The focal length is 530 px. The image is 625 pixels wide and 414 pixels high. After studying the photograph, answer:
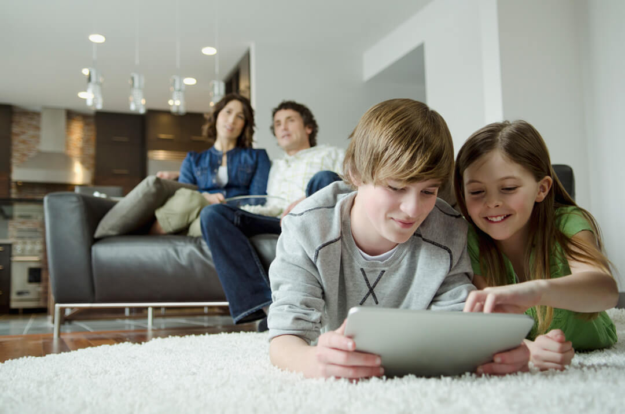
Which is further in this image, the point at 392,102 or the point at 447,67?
the point at 447,67

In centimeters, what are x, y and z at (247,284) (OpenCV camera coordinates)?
(-25, 30, 206)

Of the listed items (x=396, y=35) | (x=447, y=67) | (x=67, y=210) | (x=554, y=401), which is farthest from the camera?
(x=396, y=35)

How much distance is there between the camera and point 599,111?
12.2 ft

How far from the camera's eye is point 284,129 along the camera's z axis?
9.62 feet

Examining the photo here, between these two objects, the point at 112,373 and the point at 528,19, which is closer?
the point at 112,373

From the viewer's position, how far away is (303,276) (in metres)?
1.04

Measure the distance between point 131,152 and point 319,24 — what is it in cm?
400

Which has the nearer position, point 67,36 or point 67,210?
point 67,210

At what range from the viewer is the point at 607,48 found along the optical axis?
3.66 meters

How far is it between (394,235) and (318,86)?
5248 millimetres

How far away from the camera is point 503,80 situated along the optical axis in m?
3.64

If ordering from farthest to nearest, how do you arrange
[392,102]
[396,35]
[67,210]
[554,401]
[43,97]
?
1. [43,97]
2. [396,35]
3. [67,210]
4. [392,102]
5. [554,401]

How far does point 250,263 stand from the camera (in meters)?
2.12

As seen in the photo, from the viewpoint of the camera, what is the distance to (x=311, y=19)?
5230mm

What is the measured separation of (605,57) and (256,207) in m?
2.80

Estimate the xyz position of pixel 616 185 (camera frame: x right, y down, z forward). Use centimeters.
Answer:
(207, -14, 362)

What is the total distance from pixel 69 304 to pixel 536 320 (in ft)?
6.44

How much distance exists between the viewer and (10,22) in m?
5.08

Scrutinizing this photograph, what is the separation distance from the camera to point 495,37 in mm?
3688

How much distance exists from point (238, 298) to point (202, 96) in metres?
5.81

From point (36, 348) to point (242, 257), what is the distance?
32.5 inches

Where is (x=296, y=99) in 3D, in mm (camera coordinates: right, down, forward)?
(-183, -1193, 5910)
